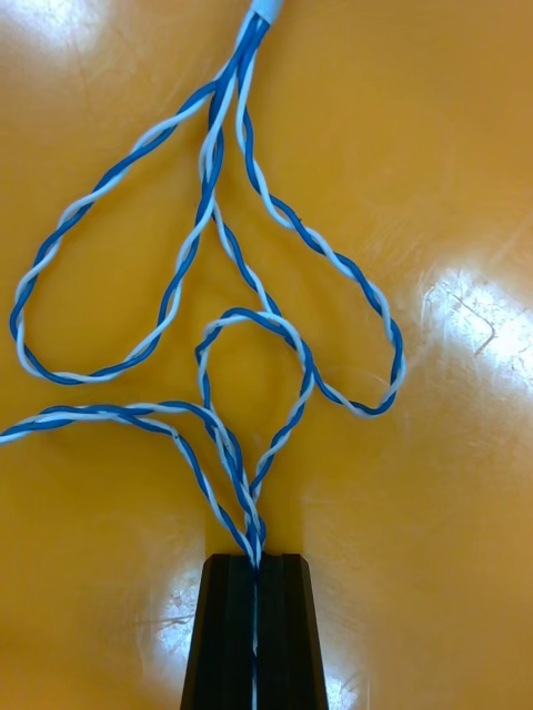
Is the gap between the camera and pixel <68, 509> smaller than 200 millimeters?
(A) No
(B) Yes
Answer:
B
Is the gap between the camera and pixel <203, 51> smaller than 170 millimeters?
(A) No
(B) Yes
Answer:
B
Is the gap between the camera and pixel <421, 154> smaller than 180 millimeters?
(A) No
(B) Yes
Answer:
B
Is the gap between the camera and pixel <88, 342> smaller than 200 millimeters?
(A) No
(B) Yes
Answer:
B
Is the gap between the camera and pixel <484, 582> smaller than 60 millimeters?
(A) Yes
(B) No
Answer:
B
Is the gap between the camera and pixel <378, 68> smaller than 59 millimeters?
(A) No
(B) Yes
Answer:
A
